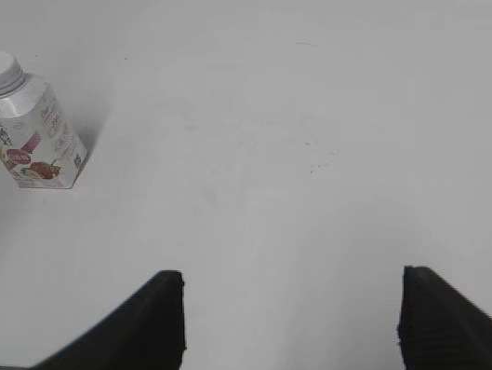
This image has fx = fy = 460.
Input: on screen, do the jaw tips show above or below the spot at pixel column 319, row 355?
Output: above
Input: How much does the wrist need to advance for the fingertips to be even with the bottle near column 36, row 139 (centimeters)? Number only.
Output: 29.2
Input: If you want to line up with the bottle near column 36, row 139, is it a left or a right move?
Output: left
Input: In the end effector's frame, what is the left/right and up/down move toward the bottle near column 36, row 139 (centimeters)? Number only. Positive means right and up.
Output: -21.6, -3.8
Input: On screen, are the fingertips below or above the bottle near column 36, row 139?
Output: below
